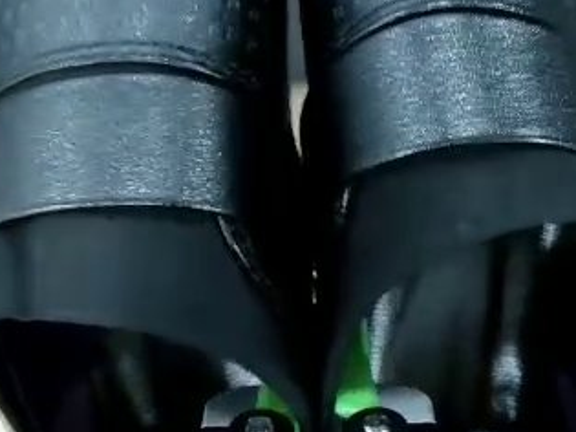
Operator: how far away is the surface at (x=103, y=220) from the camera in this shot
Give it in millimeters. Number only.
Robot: 96
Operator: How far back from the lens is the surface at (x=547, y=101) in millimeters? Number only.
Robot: 96
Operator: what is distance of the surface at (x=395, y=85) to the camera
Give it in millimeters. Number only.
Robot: 103
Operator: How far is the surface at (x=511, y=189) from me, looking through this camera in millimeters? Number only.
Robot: 94
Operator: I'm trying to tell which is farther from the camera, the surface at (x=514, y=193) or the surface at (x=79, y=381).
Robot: surface at (x=79, y=381)
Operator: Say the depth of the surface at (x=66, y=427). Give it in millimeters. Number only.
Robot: 123
